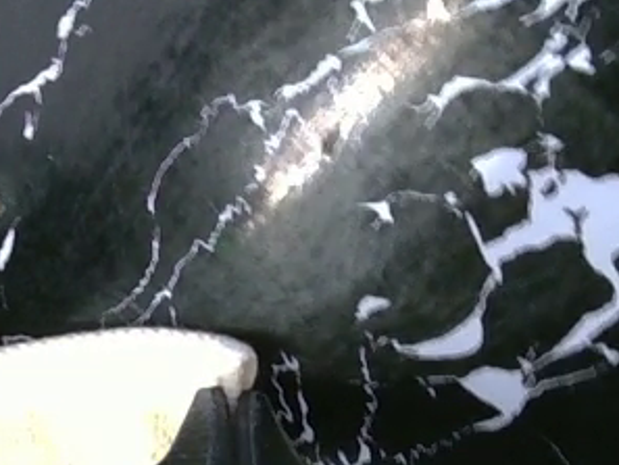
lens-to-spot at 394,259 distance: 134 mm.
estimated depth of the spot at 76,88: 159 mm.
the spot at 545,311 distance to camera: 124 mm.
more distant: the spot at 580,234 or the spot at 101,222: The spot at 101,222.
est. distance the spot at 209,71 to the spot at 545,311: 70 mm.
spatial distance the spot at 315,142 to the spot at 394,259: 23 mm.
